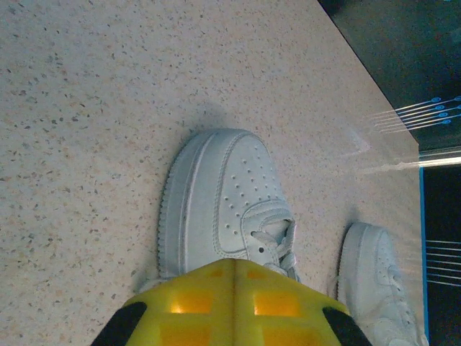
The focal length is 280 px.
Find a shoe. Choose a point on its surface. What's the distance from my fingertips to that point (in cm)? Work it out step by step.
Where the fingertips would meet: at (234, 275), depth ≈ 9.3 cm
Shoe: at (225, 209), depth ≈ 19.8 cm
Ahead = object depth - fingertip depth = 19.8 - 9.3 = 10.5 cm
Right of the fingertips ≈ -0.5 cm
Down from the fingertips ≈ -0.8 cm
Total distance = √(ahead² + right² + down²) = √(10.5² + (-0.5)² + (-0.8)²) = 10.5 cm
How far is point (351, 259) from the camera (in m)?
0.387
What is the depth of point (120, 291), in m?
0.193
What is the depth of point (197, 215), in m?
0.196
